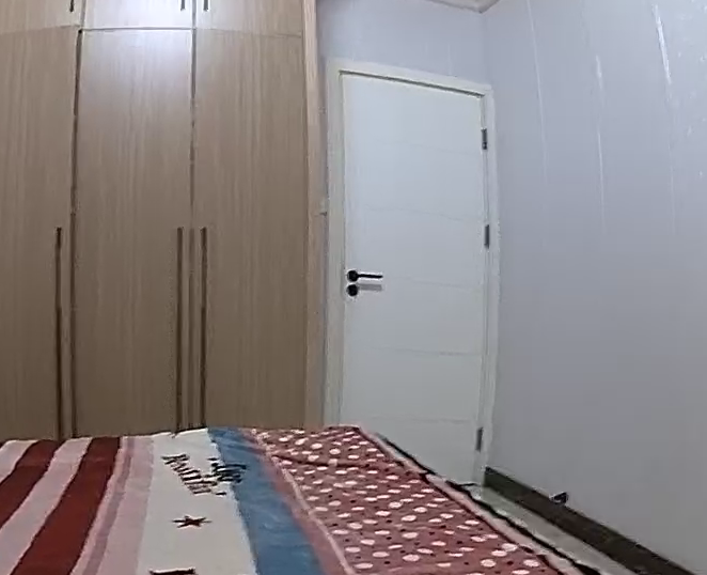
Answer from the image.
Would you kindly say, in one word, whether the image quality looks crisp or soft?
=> Soft
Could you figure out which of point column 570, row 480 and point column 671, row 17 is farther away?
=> point column 570, row 480
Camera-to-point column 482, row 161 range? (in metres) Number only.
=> 3.27
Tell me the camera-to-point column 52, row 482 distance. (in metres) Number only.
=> 1.02
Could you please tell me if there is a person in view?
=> No, nobody is visible.
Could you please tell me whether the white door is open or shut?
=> The white door is shut.
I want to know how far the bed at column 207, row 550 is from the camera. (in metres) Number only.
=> 0.74
